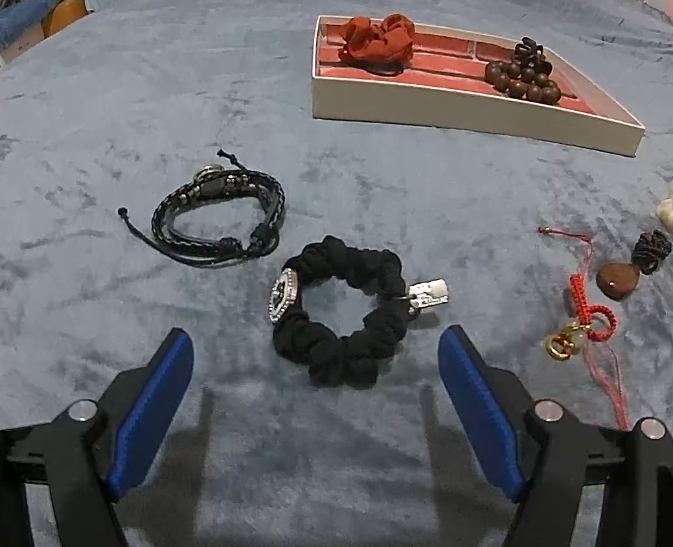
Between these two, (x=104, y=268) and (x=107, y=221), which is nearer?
(x=104, y=268)

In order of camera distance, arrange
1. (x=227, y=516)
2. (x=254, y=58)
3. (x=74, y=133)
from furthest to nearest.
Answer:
(x=254, y=58)
(x=74, y=133)
(x=227, y=516)

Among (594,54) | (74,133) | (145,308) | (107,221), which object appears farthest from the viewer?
(594,54)

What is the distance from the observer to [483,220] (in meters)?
0.220

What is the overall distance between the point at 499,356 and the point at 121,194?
0.225m

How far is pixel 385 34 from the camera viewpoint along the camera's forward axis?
0.375m

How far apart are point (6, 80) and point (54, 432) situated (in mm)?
557

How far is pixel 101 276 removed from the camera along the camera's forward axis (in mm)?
173

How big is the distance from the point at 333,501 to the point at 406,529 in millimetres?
27

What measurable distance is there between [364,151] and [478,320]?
14.3 centimetres

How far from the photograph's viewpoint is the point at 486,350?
0.537 ft

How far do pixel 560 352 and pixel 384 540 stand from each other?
0.112 metres

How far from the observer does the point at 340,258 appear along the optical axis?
7.04 inches

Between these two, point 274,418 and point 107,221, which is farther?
point 107,221

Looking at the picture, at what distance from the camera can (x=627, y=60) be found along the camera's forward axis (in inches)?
22.75

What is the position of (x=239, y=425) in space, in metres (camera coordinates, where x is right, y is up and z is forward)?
(-0.035, -0.057, 0.138)

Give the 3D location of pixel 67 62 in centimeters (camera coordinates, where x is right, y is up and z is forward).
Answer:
(-35.7, 26.9, 38.5)

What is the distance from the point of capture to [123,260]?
0.597 feet

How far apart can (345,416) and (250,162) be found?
17.0cm

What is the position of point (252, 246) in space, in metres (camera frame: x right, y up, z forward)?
(-0.041, 0.013, 0.192)

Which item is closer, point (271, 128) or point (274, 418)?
point (274, 418)

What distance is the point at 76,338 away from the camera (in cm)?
14.9

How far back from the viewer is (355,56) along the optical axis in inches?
14.45
